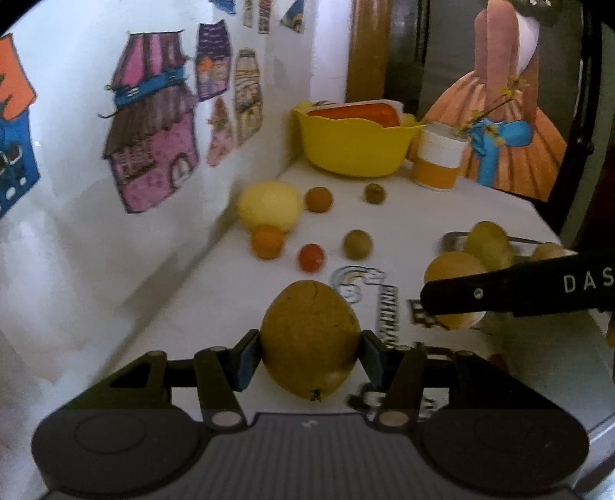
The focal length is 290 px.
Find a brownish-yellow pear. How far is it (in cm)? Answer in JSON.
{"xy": [310, 340], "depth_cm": 12.6}
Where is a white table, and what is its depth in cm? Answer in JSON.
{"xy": [423, 215], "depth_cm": 35.2}
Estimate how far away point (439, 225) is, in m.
0.335
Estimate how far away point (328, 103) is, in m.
0.428
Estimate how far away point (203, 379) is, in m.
0.080
